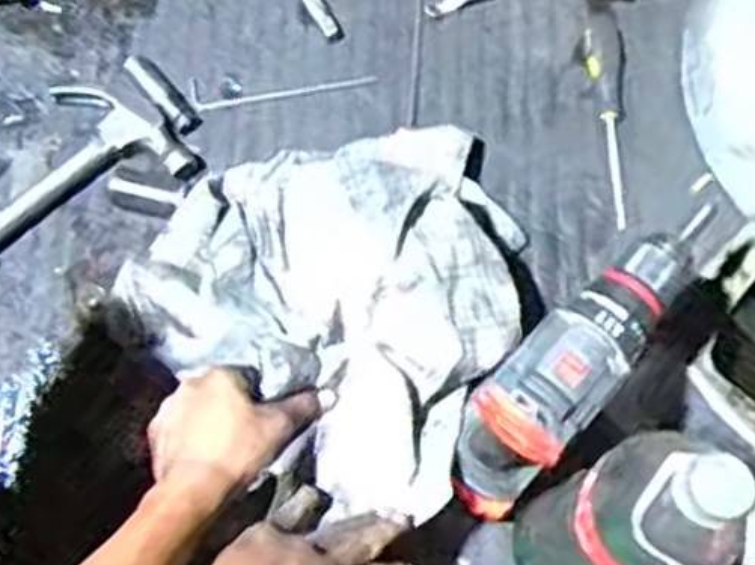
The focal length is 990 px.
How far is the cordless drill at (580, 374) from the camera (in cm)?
65.4
